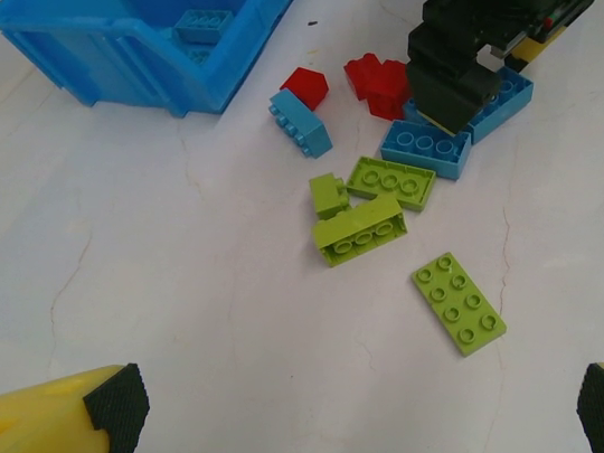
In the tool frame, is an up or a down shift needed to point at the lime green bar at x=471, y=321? Down
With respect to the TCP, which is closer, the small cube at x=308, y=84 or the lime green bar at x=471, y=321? lime green bar
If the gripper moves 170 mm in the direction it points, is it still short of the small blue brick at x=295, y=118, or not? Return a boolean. True
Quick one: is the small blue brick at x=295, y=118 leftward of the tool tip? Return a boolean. True
